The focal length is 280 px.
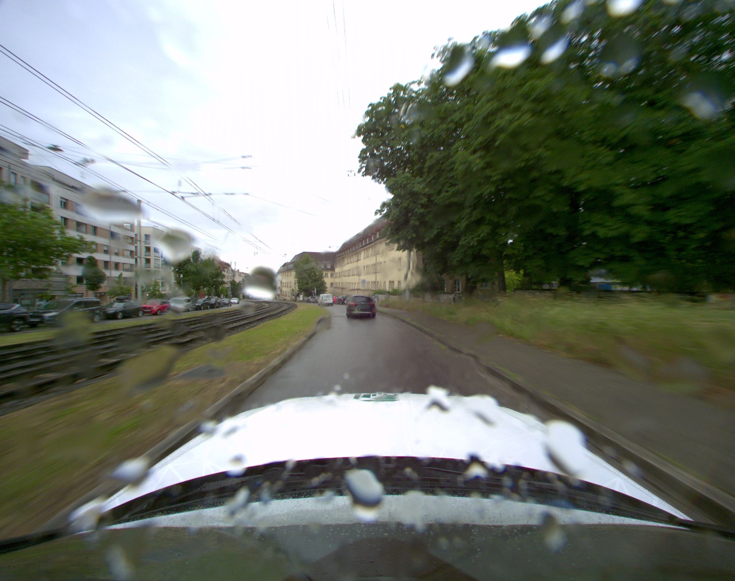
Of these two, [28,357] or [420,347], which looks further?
[28,357]

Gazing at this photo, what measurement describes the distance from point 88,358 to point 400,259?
42.9 meters

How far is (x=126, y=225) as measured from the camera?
59112 millimetres

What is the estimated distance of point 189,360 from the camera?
6.02 m

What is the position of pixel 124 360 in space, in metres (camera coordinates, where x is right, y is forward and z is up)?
(-5.78, 6.41, -1.66)

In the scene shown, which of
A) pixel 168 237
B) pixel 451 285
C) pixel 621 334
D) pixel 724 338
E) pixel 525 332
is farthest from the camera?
pixel 168 237

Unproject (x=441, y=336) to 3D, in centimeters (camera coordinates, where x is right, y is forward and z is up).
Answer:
(212, 847, -145)

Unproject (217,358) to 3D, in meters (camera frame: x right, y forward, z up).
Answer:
(-3.43, 6.06, -1.52)

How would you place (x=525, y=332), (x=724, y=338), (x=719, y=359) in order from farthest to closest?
(x=525, y=332) > (x=724, y=338) > (x=719, y=359)

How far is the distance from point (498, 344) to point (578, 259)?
644cm

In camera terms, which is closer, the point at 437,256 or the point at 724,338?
the point at 724,338

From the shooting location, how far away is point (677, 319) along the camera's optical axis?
183 inches

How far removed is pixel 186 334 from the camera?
11.5 meters

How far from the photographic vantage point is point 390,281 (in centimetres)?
5195

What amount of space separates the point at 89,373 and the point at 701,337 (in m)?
10.9

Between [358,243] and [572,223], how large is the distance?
228ft

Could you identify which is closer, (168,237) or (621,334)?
(621,334)

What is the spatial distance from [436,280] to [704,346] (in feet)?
100

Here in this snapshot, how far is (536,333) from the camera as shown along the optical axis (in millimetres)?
7168

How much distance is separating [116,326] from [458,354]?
54.6ft

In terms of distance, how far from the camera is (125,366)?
256 inches

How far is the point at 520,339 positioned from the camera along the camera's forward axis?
25.1 ft

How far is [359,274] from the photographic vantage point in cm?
7328
